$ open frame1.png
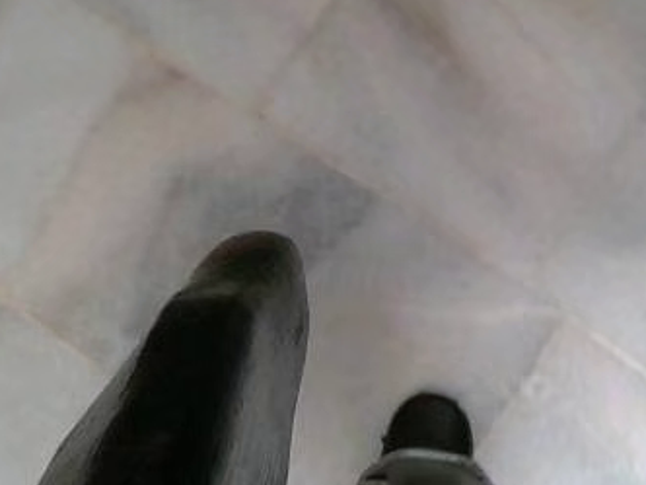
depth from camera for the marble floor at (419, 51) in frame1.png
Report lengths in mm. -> around 673 millimetres
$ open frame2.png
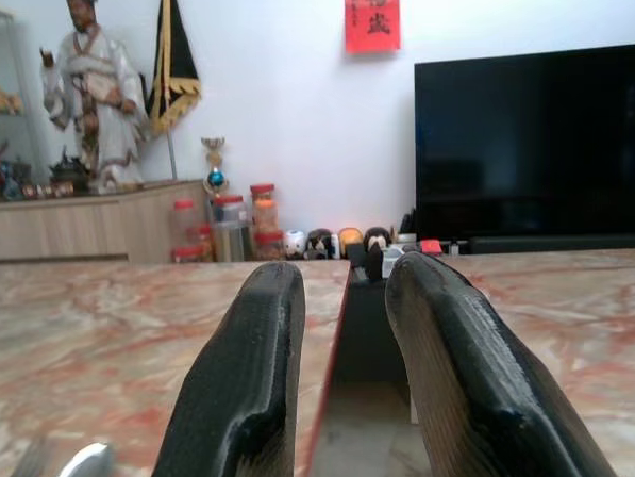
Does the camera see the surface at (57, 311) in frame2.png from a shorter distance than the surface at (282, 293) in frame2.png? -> no
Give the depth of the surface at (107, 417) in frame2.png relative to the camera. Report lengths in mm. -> around 406 millimetres
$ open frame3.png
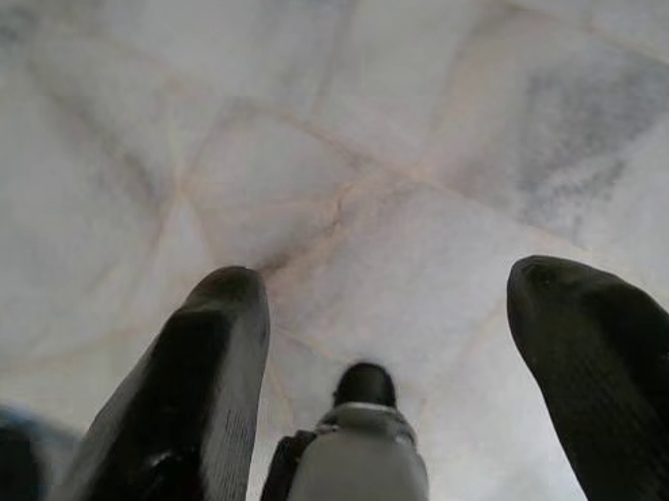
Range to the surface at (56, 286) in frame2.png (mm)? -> around 890 millimetres
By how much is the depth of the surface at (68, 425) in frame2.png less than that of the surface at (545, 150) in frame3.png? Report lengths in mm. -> 255 millimetres
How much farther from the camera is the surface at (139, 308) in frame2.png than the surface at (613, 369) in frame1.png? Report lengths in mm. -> 98 millimetres
